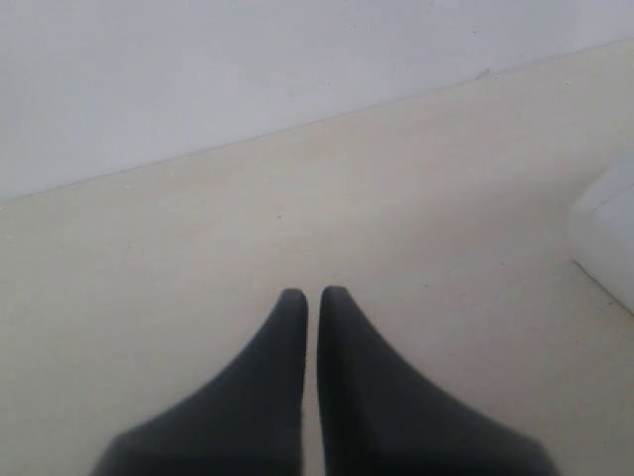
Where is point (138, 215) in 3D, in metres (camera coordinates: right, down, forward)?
(-0.208, 0.000, 0.578)

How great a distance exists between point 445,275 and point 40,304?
1.230 ft

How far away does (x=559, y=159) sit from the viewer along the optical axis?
50.3cm

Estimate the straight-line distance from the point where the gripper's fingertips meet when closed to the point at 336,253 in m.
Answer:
0.32

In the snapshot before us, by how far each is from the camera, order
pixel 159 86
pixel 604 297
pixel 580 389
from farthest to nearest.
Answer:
pixel 159 86 > pixel 604 297 > pixel 580 389

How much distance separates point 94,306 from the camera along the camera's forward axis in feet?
1.47

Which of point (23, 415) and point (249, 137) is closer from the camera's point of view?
point (23, 415)

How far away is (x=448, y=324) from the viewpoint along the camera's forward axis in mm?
350

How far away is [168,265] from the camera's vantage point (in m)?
0.48

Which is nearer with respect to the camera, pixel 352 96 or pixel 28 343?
pixel 28 343

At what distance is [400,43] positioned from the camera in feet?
2.21

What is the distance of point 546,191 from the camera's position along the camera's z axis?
1.512 ft

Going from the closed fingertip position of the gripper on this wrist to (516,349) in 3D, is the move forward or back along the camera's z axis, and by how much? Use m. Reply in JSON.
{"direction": "forward", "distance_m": 0.203}

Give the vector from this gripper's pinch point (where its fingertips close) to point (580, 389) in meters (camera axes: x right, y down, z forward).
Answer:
(0.155, 0.070, 0.172)

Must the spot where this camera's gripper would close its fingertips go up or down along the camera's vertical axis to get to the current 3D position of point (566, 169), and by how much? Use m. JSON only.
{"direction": "up", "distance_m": 0.078}

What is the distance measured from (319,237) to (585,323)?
9.06 inches

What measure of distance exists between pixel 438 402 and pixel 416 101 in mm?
679

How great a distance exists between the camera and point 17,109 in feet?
2.00

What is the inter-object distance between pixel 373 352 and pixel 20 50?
25.14 inches

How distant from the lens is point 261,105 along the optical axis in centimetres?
67.7

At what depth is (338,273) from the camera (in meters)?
0.42

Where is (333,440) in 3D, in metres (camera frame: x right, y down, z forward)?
(0.003, 0.040, 0.087)

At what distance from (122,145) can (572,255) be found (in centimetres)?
55.5

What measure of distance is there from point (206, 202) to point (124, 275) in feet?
0.43

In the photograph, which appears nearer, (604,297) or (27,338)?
(604,297)

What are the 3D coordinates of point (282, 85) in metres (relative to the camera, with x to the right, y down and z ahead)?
(-0.044, -0.177, 0.667)

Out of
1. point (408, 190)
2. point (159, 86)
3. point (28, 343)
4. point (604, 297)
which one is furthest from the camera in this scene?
point (159, 86)
